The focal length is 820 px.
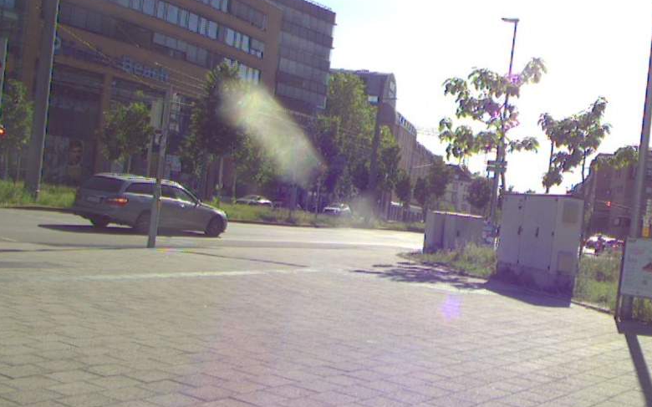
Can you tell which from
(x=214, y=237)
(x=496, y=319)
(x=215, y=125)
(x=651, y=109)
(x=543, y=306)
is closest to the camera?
(x=496, y=319)

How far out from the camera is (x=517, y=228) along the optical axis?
17550 mm

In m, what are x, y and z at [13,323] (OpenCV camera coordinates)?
(-2.75, 1.04, 7.91)

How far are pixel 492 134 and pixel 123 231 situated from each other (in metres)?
11.3

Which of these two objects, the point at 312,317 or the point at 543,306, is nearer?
the point at 312,317

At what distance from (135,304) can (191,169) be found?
7014 cm

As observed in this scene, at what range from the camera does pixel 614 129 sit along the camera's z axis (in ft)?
103

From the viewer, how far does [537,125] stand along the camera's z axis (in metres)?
32.6

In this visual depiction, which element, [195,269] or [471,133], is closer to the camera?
[195,269]

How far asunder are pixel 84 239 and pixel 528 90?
42.0ft

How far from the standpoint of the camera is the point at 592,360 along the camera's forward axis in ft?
26.9

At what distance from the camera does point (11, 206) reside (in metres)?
27.5

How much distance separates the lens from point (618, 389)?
22.3ft

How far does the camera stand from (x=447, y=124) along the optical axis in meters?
24.2

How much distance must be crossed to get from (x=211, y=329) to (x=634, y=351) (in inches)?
187

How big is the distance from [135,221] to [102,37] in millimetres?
60653

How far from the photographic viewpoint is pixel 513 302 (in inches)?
539

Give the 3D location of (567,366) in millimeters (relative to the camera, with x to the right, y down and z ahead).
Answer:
(2382, 1541, 7825)

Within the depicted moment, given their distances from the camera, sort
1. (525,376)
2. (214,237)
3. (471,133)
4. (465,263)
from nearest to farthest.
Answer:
(525,376) → (465,263) → (471,133) → (214,237)

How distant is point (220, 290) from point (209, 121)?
82.7 feet

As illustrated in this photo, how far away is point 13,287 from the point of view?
10231mm

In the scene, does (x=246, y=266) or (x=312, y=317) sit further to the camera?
(x=246, y=266)

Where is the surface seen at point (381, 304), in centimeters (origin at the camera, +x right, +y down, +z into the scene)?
(81, 138, 1169)
